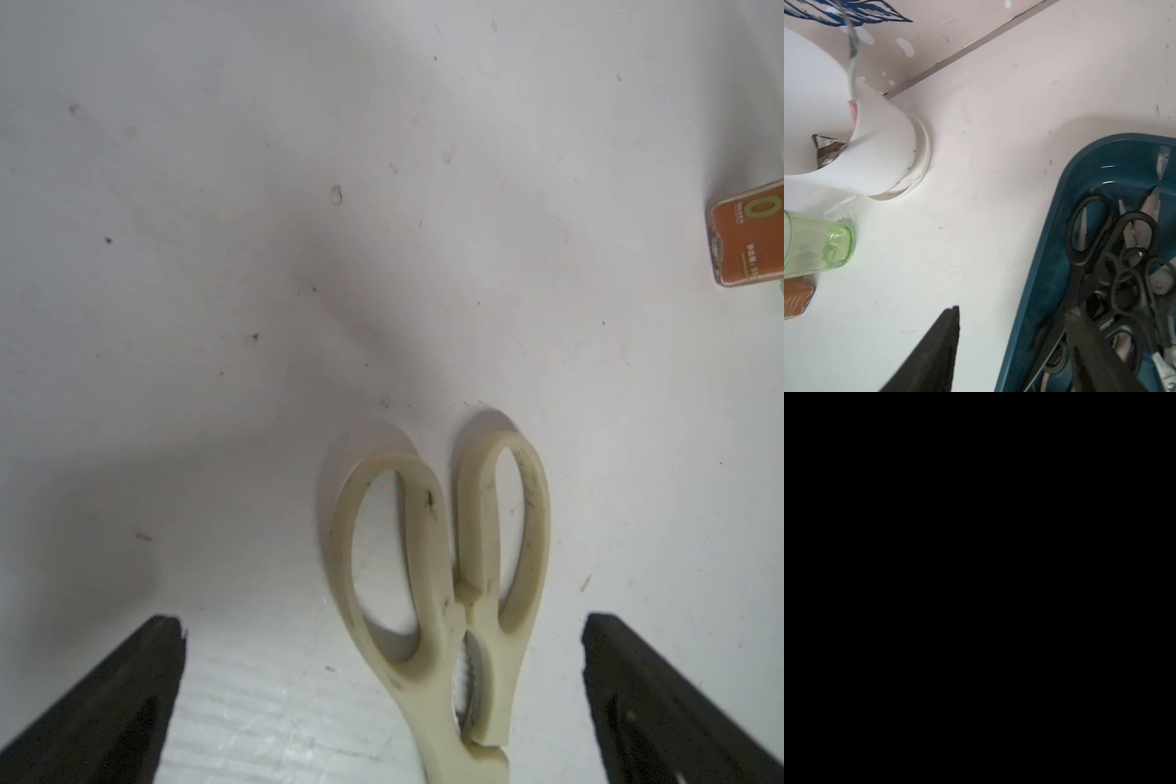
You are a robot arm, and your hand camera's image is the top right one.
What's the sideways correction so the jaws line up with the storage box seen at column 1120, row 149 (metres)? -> 0.089 metres to the right, approximately.
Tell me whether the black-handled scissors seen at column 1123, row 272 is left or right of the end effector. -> Right, judging by the image.
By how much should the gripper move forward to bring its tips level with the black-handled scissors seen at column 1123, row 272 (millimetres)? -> Roughly 67 millimetres ahead of the tips.
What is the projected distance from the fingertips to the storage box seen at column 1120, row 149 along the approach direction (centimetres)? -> The storage box seen at column 1120, row 149: 11.2 centimetres.
